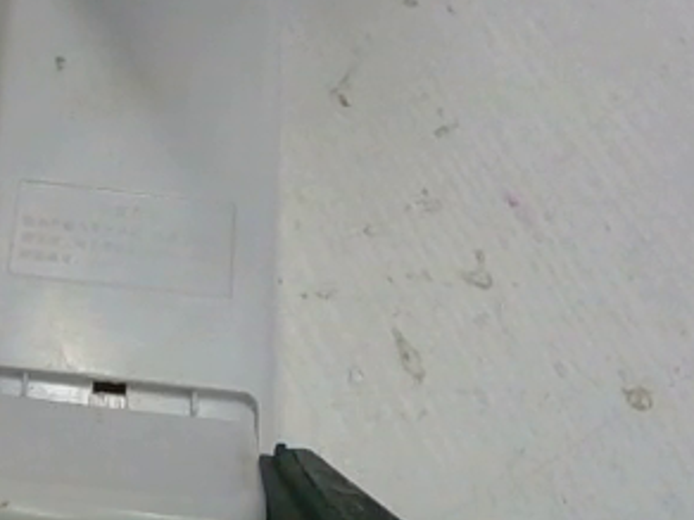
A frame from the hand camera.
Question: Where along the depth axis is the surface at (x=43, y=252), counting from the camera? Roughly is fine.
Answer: About 0.17 meters.

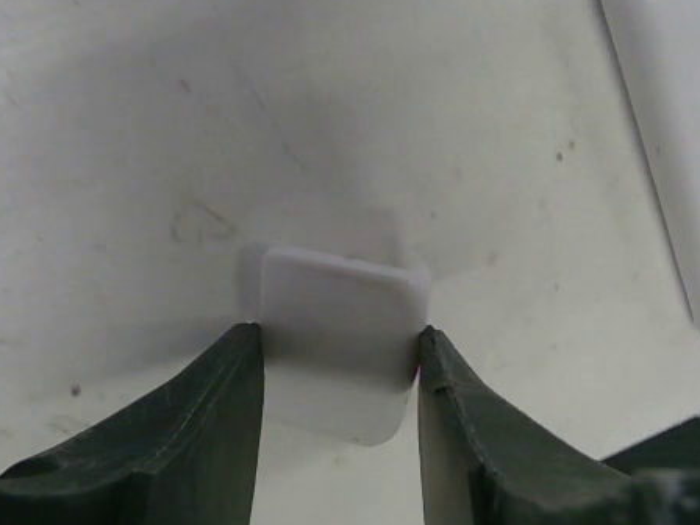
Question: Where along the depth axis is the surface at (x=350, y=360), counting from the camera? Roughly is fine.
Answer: About 0.15 meters.

